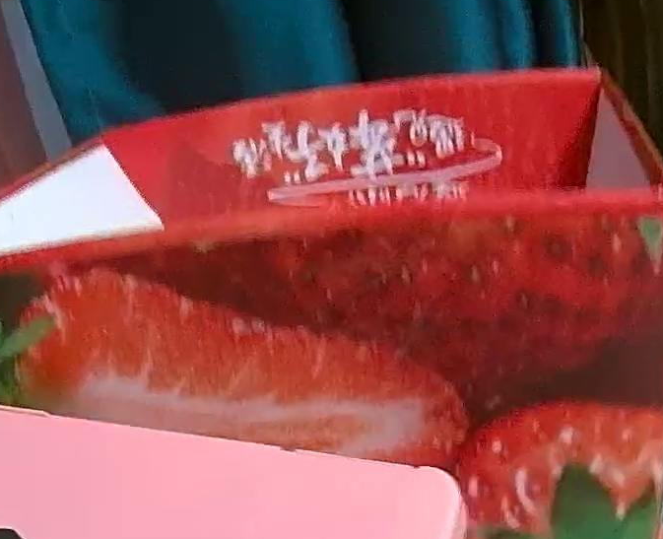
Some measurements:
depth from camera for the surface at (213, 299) Maybe 20.7 cm.
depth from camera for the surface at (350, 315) Maybe 19.8 cm.
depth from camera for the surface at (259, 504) Maybe 14.8 cm.
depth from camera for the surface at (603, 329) Maybe 18.0 cm.
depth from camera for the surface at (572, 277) Maybe 17.7 cm.
